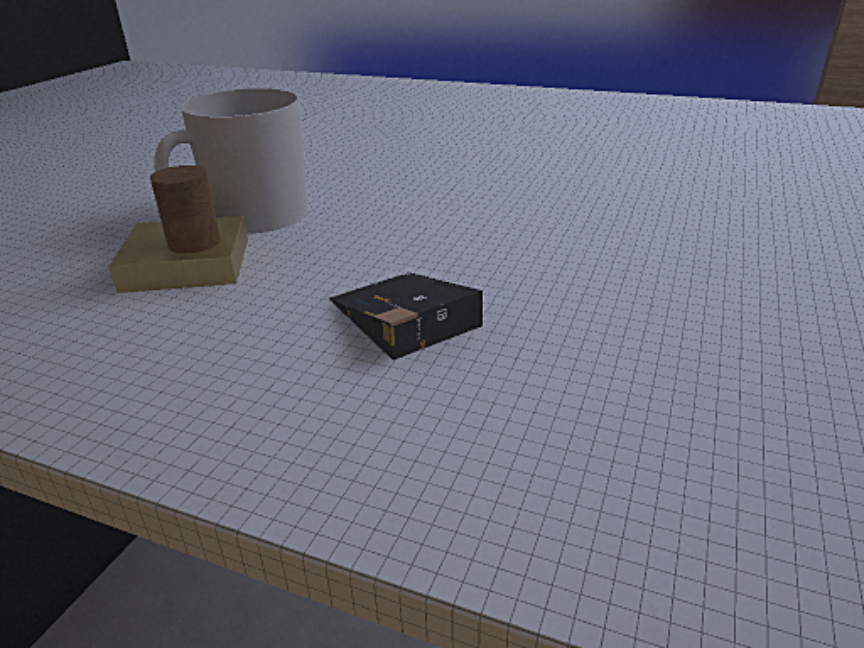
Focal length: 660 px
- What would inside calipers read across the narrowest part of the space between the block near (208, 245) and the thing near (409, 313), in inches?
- 3 in
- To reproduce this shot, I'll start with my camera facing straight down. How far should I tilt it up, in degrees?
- 58 deg
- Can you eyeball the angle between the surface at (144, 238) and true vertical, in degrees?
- 90 deg
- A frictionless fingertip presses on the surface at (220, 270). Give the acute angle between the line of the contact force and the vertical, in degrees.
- 90 deg
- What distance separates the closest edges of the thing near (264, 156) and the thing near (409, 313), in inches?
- 5 in
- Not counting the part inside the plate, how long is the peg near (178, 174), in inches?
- 2 in
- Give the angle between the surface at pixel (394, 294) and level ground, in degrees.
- 16 deg
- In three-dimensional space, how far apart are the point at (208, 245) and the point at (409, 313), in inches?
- 7 in
